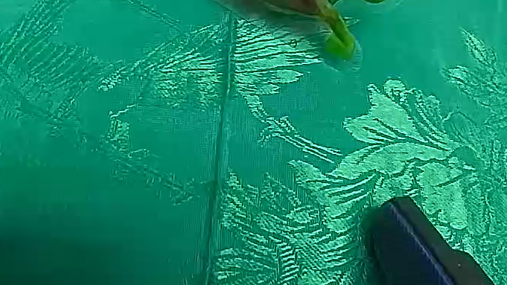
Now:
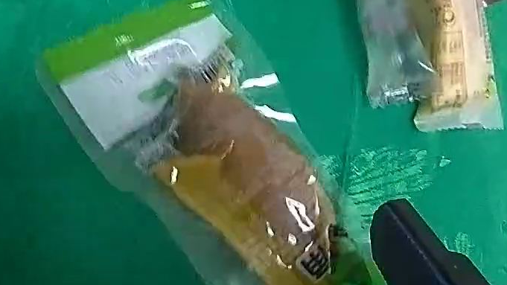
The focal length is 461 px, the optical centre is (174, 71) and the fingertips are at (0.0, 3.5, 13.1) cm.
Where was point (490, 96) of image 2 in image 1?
out of view
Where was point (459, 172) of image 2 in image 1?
[372, 28]
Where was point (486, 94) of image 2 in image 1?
out of view
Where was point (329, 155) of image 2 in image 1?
[207, 30]
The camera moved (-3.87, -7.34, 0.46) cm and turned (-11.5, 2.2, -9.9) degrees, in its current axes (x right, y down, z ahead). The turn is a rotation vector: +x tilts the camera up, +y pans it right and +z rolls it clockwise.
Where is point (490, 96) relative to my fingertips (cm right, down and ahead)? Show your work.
Same point in image 1: out of view, so can't triangulate
Depth ≈ 15.3 cm
Right of the camera ≈ 12.6 cm
Down from the camera ≈ 1.0 cm
Offset = (right, down, depth) - fingertips = (12.6, 1.0, 15.3) - (0.0, 3.5, 13.1) = (12.6, -2.5, 2.2) cm
Between the fingers? no
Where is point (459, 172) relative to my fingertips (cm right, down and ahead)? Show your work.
Same point in image 1: (372, 28)
Lens distortion: too large to triangulate
Depth ≈ 14.9 cm
Right of the camera ≈ 10.9 cm
Down from the camera ≈ 3.9 cm
Offset = (right, down, depth) - fingertips = (10.9, 3.9, 14.9) - (0.0, 3.5, 13.1) = (10.9, 0.4, 1.8) cm
Between the fingers? no
